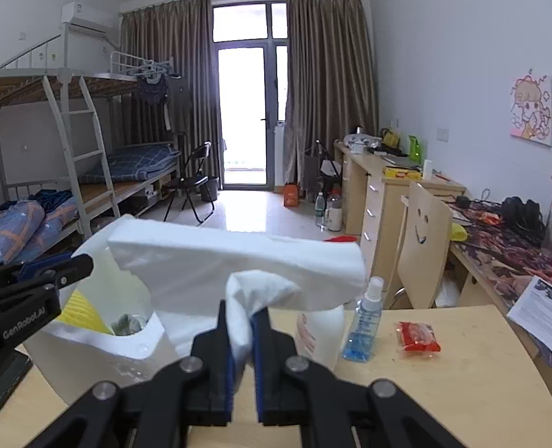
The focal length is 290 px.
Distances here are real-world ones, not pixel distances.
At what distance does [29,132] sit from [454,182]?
3426mm

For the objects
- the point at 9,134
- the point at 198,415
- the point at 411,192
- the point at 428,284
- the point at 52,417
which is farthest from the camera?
the point at 9,134

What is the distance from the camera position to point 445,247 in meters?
0.702

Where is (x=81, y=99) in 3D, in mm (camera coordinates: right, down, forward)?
(-2173, -1488, 2472)

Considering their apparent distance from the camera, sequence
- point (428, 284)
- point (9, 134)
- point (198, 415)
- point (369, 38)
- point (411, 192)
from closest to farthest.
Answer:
point (198, 415)
point (428, 284)
point (411, 192)
point (9, 134)
point (369, 38)

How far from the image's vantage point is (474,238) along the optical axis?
28.53 inches

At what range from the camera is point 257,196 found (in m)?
3.483

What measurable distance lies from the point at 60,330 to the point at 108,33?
13.097 feet

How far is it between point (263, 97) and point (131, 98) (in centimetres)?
176.2

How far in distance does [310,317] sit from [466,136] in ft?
5.433

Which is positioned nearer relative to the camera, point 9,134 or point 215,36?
point 9,134

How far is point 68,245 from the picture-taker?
6.052 ft

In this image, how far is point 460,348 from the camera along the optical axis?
34.9 centimetres

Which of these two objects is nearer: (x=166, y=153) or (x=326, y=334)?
(x=326, y=334)

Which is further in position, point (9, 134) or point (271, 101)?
point (271, 101)

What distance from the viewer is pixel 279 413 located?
62 mm

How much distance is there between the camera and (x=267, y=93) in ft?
10.720

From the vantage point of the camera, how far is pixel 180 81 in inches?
114.23

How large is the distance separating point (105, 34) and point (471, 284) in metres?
4.134

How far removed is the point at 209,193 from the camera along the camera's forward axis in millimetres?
3059

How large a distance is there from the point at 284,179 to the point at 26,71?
9.928 ft

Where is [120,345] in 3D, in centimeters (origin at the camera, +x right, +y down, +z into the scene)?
(-10.8, 8.6, 16.5)

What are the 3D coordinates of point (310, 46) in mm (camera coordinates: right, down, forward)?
(464, -2079, 2862)
